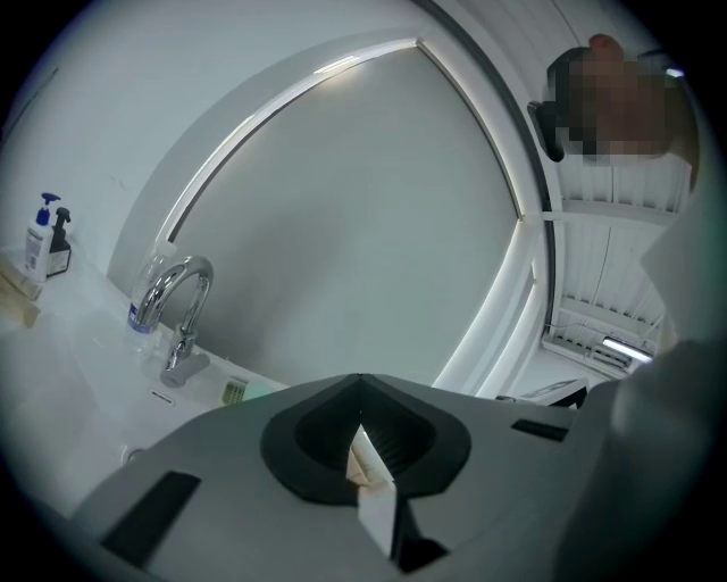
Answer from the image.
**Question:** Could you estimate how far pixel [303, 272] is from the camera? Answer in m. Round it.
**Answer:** 0.54

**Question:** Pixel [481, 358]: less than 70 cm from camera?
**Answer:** Nope

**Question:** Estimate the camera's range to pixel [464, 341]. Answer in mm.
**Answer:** 1044

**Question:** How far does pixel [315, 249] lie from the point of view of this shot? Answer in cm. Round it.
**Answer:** 54

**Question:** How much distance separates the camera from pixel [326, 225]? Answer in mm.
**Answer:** 534

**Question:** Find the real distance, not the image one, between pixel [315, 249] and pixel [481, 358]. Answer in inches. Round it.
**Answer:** 45

